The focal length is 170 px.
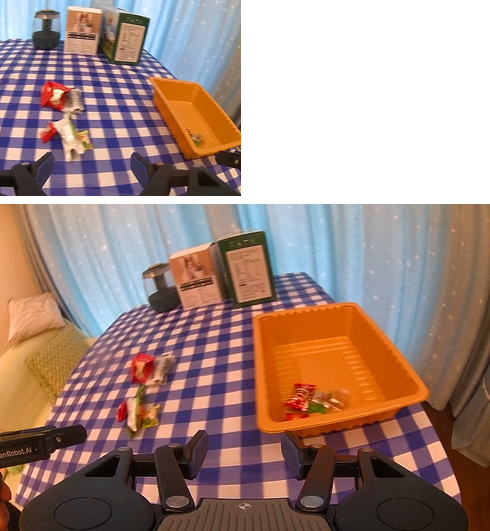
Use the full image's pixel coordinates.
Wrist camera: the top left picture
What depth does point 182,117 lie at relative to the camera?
0.49 m

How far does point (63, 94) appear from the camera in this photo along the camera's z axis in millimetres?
389

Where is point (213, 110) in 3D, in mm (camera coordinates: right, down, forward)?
(294, 32, 478)

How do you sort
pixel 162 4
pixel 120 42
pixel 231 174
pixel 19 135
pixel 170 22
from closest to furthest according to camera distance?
1. pixel 19 135
2. pixel 231 174
3. pixel 120 42
4. pixel 162 4
5. pixel 170 22

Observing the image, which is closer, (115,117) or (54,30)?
(115,117)

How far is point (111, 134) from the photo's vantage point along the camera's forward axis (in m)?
0.37

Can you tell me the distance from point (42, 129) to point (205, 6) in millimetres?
1024

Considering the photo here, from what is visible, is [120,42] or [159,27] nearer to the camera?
[120,42]

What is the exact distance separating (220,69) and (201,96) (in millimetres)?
754

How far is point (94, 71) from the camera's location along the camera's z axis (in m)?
0.58

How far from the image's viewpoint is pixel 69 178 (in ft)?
0.85

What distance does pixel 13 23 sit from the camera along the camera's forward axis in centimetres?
84.3

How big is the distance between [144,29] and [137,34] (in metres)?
0.03

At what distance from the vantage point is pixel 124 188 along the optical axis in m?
0.27

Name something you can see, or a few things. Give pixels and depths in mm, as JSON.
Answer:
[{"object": "dark green printed carton", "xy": [125, 36], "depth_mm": 604}, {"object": "grey-and-white crinkled packet", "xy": [74, 100], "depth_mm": 398}, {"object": "small red wrapped candy", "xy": [48, 132], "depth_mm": 301}, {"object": "long white snack sachet", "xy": [68, 139], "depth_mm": 297}, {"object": "blue-and-white checked tablecloth", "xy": [5, 115], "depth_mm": 325}, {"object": "pale blue starred curtain", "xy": [189, 14], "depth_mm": 850}]

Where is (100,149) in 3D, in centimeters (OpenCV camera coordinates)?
(-3.8, 10.1, 32.7)

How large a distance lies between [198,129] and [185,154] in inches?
5.55

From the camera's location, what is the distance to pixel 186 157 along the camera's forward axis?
13.92 inches
